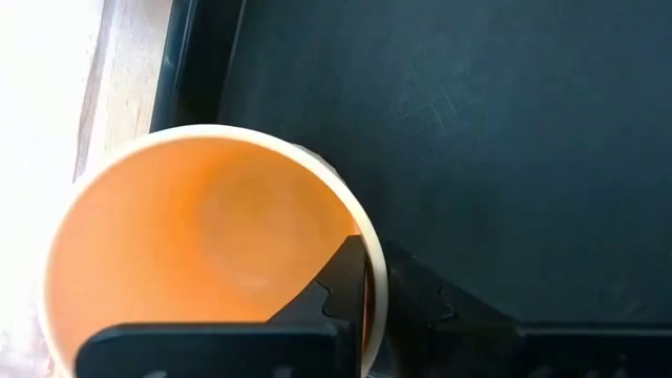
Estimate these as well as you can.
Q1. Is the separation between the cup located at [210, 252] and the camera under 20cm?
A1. yes

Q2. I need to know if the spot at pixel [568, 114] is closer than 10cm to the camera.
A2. no

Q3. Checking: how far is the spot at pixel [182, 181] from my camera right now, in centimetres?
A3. about 12.1cm

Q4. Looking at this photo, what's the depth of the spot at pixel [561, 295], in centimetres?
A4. about 17.6cm

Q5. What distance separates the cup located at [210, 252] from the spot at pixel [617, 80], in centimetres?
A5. about 20.4cm

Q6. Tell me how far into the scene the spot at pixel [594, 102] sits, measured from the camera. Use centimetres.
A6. about 16.1cm

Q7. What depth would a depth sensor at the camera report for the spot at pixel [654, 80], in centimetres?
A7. about 15.9cm

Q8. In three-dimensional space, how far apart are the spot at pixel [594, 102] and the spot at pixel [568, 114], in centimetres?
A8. about 1.3cm

